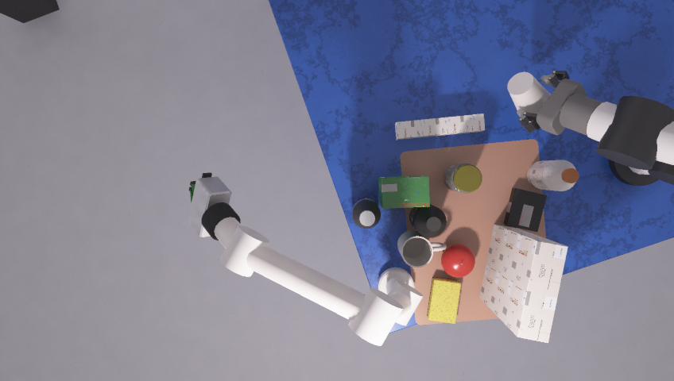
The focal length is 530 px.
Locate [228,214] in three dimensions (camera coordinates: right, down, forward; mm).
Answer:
(-199, 44, 972)

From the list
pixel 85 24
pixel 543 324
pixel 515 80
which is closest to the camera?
pixel 543 324

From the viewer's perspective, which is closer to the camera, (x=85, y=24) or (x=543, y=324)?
(x=543, y=324)

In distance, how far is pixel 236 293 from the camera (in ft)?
6.76

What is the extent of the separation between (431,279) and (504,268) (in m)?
0.20

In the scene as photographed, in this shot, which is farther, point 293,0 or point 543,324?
point 293,0

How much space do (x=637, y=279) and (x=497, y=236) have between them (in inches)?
44.62

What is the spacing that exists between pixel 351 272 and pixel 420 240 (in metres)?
0.82

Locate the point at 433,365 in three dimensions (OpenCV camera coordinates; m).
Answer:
(0.371, 0.673, 2.040)

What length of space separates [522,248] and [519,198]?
0.23 m

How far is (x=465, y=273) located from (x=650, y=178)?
0.47 m

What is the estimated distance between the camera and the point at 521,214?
1217mm

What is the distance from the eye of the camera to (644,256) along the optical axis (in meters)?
1.99

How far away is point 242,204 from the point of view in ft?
6.71

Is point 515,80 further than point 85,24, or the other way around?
point 85,24

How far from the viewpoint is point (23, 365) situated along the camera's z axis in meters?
2.10

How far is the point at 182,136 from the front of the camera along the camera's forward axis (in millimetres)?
2046

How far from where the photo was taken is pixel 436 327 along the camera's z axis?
80.08 inches

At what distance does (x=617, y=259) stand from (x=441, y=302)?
112.2cm

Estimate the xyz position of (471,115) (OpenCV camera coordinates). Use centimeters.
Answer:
(30.3, -16.9, 119.5)

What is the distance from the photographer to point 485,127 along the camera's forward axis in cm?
124.0

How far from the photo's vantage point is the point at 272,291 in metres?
2.05

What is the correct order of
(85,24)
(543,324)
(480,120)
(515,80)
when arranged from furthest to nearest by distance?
(85,24) → (480,120) → (515,80) → (543,324)
